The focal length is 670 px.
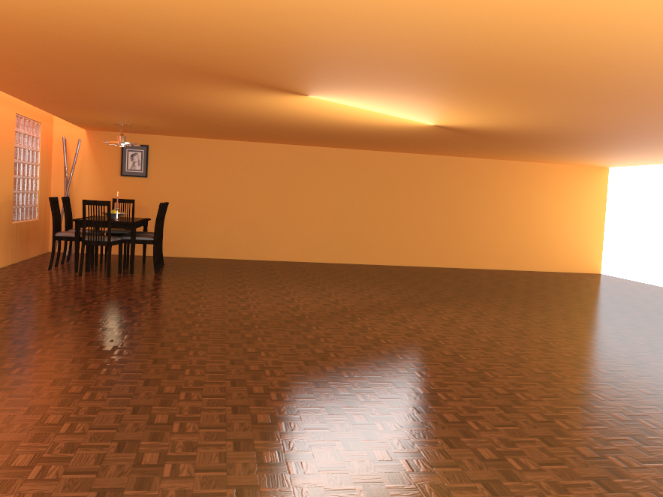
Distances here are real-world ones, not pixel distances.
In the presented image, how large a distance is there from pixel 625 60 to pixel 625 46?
298 mm

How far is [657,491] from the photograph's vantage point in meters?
2.31

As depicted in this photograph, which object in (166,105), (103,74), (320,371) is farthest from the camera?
(166,105)

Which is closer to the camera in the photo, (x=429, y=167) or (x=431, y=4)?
(x=431, y=4)

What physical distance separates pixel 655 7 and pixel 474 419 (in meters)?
1.84

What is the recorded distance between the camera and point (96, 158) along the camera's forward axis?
9.33 meters

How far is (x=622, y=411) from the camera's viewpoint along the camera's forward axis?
3.22 meters

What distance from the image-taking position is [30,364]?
3.52 m

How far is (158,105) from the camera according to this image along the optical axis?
20.0ft

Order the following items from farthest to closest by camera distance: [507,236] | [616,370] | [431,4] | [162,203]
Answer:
[507,236]
[162,203]
[616,370]
[431,4]

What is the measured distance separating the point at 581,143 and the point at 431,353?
4.05 m

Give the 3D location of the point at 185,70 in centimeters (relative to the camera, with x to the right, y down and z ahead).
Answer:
(-94, -114, 426)

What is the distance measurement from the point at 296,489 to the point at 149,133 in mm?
7781

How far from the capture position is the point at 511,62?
3.43 meters

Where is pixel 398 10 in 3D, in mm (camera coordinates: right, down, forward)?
(266, -948, 2624)

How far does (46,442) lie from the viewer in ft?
8.14

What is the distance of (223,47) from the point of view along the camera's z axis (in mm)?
3506

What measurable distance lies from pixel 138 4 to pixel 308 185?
7053 mm

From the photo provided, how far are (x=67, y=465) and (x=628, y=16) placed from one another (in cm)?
261

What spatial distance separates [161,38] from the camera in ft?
11.1

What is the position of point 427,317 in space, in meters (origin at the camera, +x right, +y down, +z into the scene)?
(0.82, 0.58, 5.64)

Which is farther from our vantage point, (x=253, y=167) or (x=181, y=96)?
(x=253, y=167)

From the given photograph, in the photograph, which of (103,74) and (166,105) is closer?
(103,74)
